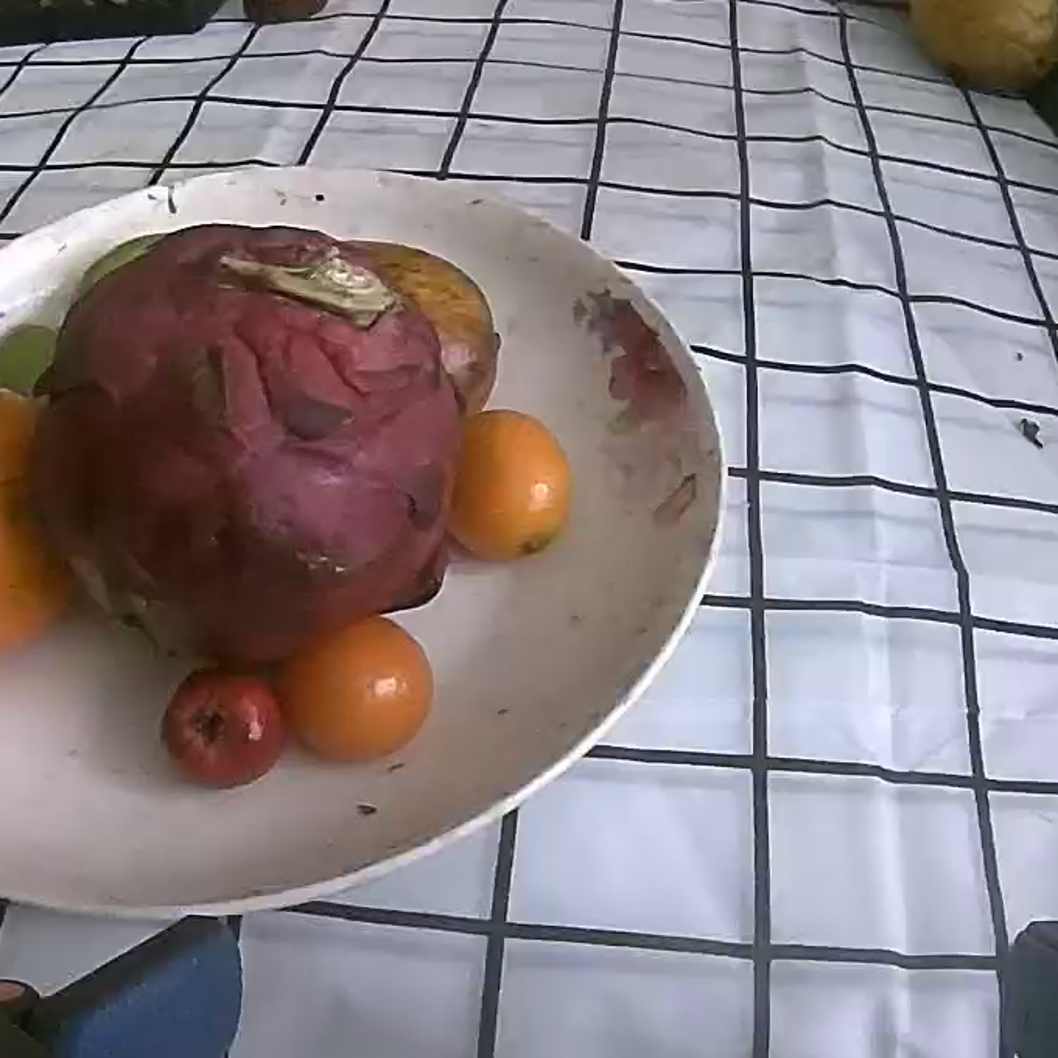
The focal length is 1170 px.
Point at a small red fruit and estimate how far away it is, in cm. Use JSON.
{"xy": [220, 725], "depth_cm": 19.2}
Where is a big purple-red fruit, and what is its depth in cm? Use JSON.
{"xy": [243, 451], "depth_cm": 16.2}
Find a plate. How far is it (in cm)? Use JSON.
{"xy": [486, 795], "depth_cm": 18.6}
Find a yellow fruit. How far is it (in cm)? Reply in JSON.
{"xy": [982, 14], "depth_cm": 38.4}
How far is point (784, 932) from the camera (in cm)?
20.5
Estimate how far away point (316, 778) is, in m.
0.21
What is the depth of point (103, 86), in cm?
36.5
